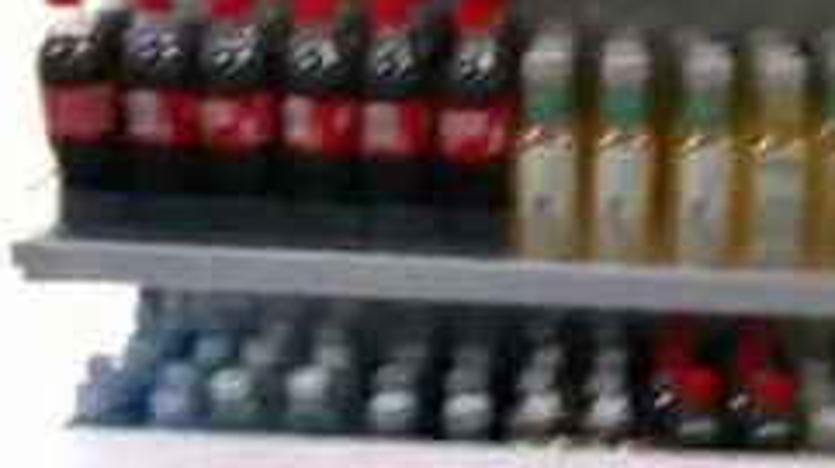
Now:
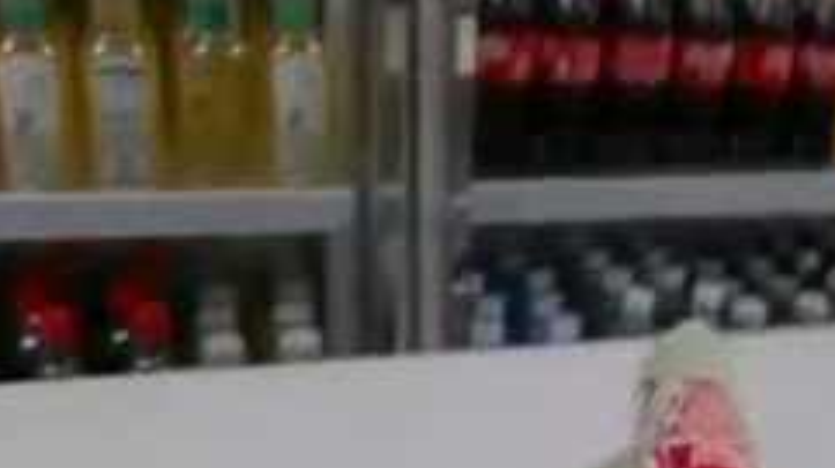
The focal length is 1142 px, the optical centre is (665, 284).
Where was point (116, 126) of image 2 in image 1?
[771, 214]
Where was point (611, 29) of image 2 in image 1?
out of view
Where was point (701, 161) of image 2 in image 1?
out of view
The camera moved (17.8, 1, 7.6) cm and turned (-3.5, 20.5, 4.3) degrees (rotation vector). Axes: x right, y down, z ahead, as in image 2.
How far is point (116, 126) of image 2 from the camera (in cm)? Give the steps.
Match in image 1: (771, 214)
Lens distortion: small
With the camera's turn undone = (771, 214) rotated by (3.5, -20.5, -4.3) degrees = (346, 147)
Parallax in x = 346 - 116 = 230 px
Pixels from centre = 346 - 665 = -319 px
Depth = (focal length * move right - pixels from centre * move ahead) / parallax = (1142 * 17.8 - (-319) * 7.6) / 230 = (20327.6 - (-2424.4)) / 230 = 22752 / 230 = 98.9 cm
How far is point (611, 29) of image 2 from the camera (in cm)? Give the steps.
Match in image 1: out of view, so can't triangulate
Estimated depth: about 114.1 cm
